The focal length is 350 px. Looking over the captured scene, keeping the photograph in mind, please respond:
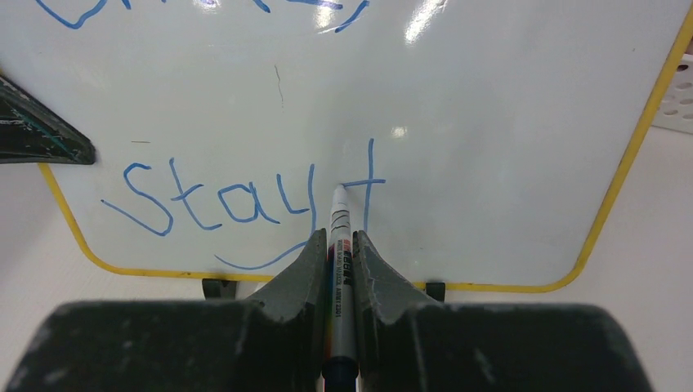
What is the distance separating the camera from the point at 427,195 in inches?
8.37

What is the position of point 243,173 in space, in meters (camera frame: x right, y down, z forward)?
(-0.061, -0.014, 0.213)

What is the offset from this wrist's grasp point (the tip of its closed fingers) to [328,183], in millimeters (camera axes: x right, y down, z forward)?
(-8, -25, 63)

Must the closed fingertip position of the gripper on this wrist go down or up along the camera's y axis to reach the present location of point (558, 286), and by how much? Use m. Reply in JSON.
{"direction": "down", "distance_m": 0.044}

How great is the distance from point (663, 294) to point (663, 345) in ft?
0.123

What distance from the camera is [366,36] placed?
16.8 cm

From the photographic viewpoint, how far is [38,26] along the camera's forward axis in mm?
175

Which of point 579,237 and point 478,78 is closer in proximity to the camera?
point 478,78

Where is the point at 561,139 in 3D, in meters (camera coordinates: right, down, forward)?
(0.116, -0.031, 0.189)

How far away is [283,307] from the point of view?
7.1 cm

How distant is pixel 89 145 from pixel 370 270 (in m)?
0.198

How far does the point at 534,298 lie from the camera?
27.0cm

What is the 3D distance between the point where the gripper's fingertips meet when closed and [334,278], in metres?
0.039

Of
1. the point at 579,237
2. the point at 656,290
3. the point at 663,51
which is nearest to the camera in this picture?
the point at 663,51

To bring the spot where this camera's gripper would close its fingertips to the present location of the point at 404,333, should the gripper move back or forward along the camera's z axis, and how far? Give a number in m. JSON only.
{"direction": "back", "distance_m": 0.108}

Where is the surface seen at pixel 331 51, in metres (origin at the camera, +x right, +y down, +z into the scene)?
(-0.007, -0.072, 0.173)

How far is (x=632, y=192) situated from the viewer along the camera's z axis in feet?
0.977

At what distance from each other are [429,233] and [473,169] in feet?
0.168

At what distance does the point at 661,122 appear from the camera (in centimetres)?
31.0

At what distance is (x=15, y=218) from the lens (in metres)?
0.313

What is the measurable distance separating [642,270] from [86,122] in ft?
1.316

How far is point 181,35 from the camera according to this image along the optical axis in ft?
0.568

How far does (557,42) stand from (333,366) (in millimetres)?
173

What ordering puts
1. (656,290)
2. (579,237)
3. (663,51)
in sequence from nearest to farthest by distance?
(663,51) < (579,237) < (656,290)

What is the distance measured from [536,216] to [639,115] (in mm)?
73

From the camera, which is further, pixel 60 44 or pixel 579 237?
pixel 579 237

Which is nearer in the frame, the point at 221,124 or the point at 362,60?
the point at 362,60
